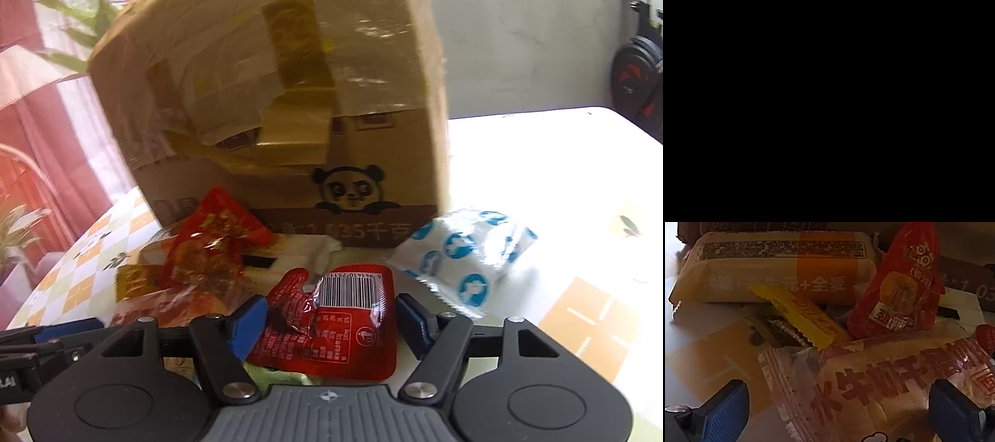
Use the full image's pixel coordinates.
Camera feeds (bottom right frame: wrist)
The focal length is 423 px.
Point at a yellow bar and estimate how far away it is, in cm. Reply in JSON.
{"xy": [796, 313], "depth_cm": 18.8}
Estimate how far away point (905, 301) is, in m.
0.222
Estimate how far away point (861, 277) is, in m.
0.225
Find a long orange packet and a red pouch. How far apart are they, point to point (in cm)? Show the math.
Long orange packet: pixel (776, 268), depth ≈ 22.4 cm
Red pouch: pixel (903, 285), depth ≈ 22.1 cm
Offset in the image plane ≈ 6.8 cm
Depth offset = 22.4 - 22.1 = 0.3 cm
Straight-line distance = sqrt(offset in the image plane^2 + depth offset^2) = sqrt(6.8^2 + 0.3^2) = 6.8 cm
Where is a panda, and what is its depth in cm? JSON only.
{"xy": [888, 415], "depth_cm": 15.5}
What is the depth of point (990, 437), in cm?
8.5
